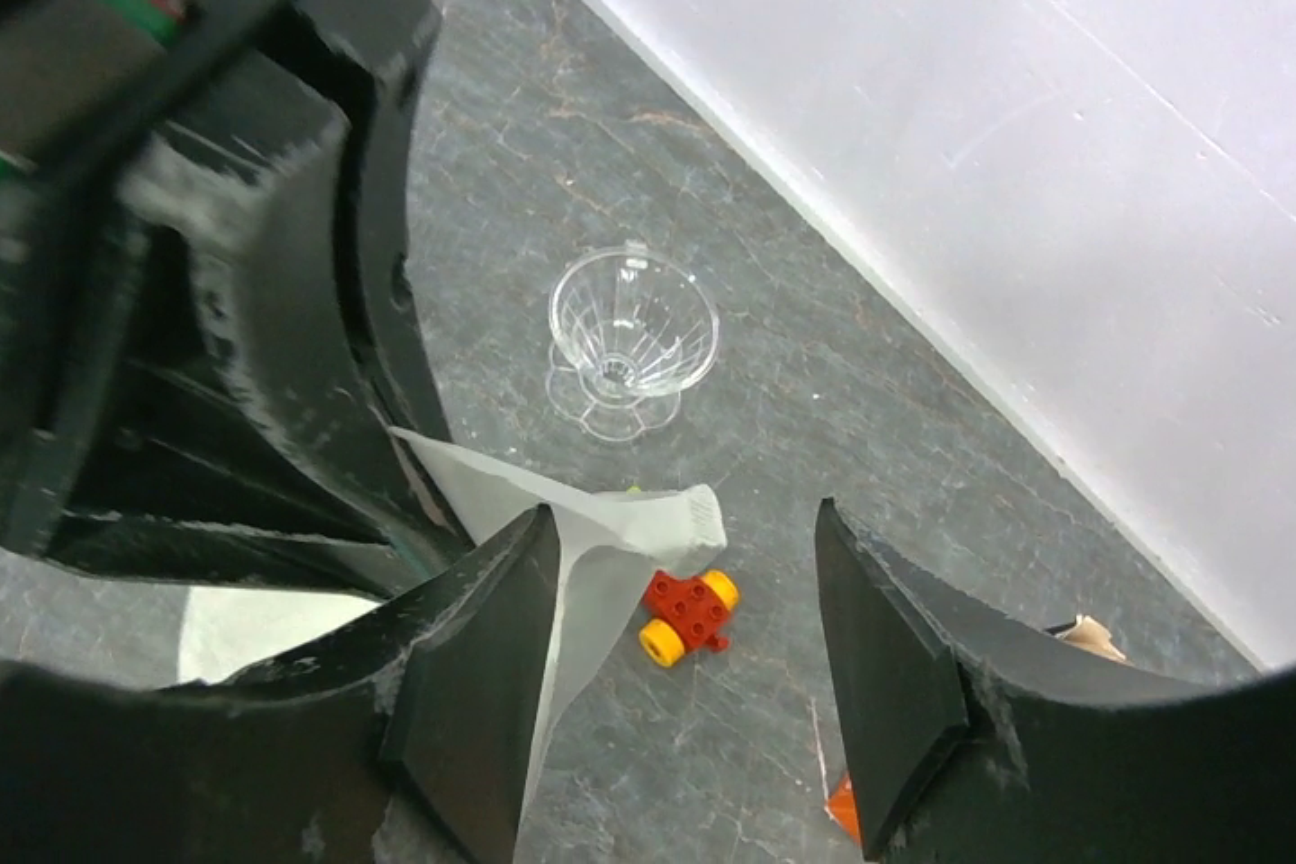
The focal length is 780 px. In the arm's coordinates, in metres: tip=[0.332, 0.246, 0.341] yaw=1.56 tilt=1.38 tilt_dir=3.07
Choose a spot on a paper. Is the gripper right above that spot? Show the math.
Paper: pixel (632, 531)
Going straight down, the gripper lands at: (522, 732)
Error right in the picture ≈ -0.015 m (measured parallel to the ground, though from here the point appears right of the landing spot)
Error up in the picture ≈ -0.011 m (measured parallel to the ground, though from here the point appears above the landing spot)
Picture right, in the arm's axes = (cos(yaw), sin(yaw)) = (cos(1.56), sin(1.56)) = (0.011, 1.000)
Picture up, in the arm's axes = (-sin(yaw), cos(yaw)) = (-1.000, 0.011)
Move = error right × picture right + error up × picture up = -0.015 × (0.011, 1.000) + (-0.011) × (-1.000, 0.011) = (0.011, -0.015) m
New position = tip + move = (0.332, 0.246) + (0.011, -0.015) = (0.343, 0.231) m
Distance to move = √(0.011² + (-0.015)²) = 0.019 m
Lined up (within 0.02 m)? 0.019 < 0.02, so yes
